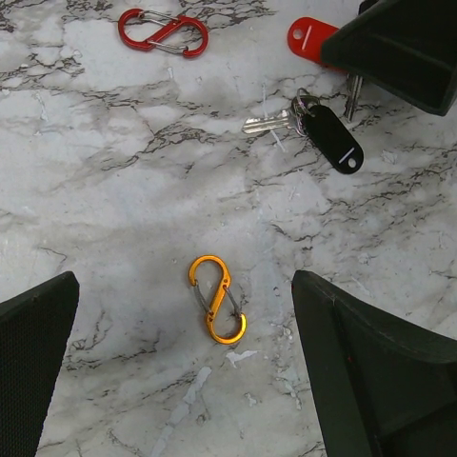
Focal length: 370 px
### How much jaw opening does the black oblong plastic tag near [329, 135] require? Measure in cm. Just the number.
2.2

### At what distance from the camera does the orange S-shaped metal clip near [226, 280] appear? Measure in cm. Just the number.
20.9

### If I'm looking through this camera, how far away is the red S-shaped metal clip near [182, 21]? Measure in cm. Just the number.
21.1

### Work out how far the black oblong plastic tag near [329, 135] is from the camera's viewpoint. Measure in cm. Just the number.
22.8

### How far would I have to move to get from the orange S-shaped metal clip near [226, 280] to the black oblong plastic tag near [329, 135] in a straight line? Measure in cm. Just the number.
10.9

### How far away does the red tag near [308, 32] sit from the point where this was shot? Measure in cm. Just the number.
22.8

